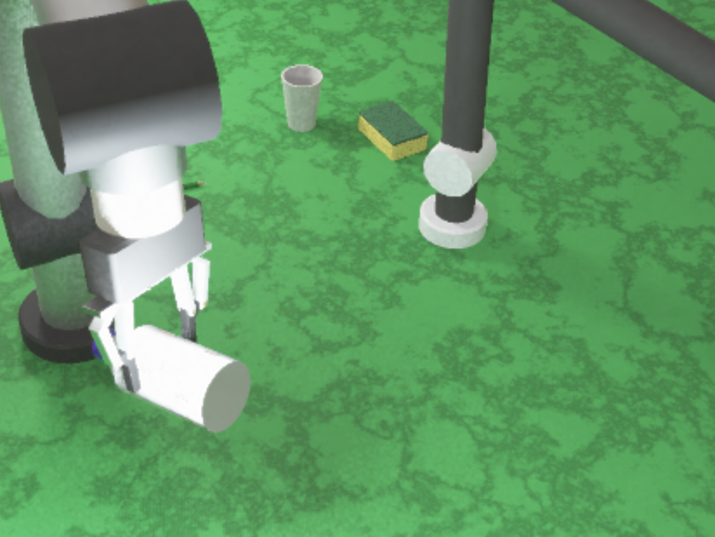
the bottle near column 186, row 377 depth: 0.91 m
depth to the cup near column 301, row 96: 1.79 m
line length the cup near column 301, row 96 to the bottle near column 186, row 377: 0.95 m
